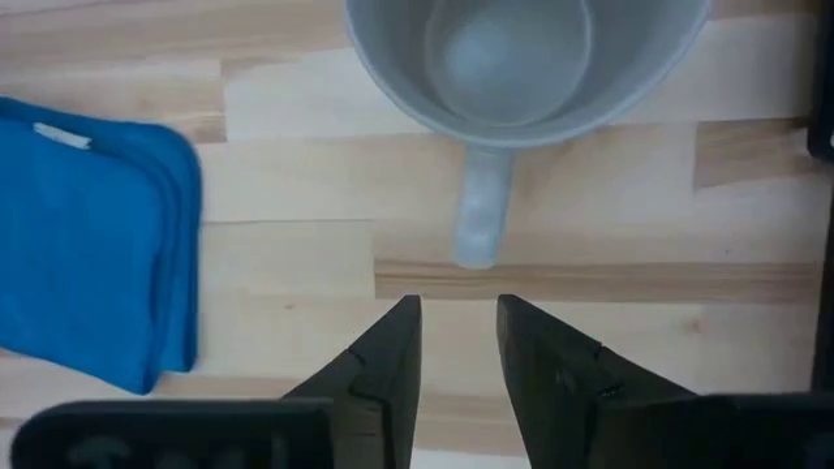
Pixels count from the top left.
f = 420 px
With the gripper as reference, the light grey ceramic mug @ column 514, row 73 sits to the right.
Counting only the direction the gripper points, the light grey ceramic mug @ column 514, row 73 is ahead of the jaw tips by 12.1cm.
